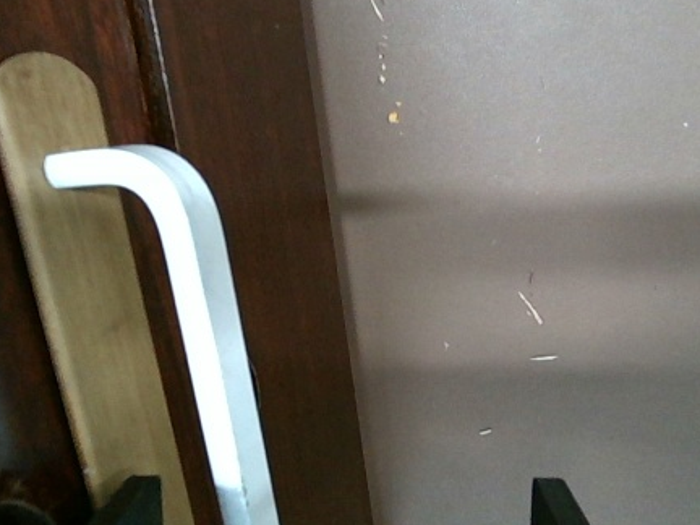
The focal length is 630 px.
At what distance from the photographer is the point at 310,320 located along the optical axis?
25.7 centimetres

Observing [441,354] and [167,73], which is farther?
[441,354]

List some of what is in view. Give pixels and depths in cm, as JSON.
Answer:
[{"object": "brass plate", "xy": [75, 344], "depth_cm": 13.6}, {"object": "white handle", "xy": [213, 344], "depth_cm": 13.6}]

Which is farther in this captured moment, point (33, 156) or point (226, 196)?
point (226, 196)

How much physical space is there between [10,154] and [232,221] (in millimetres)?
80

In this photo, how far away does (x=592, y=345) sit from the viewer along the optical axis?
26.5 cm

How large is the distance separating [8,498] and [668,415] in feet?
0.805

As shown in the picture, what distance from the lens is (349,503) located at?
11.39 inches

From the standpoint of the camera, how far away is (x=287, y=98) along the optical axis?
244 mm

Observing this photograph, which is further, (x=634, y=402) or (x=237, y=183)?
(x=634, y=402)

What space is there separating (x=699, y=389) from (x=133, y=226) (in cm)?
23.1

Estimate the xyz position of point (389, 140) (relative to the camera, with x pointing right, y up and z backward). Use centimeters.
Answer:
(1.7, 5.3, -27.0)

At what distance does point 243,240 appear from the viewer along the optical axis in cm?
20.6

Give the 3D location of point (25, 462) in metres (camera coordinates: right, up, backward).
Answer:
(-0.064, -0.039, -0.128)

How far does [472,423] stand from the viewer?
0.294 meters

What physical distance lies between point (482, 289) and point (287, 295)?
0.089 meters

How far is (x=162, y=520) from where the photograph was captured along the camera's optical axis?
0.155 m

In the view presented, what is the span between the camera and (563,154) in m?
0.247
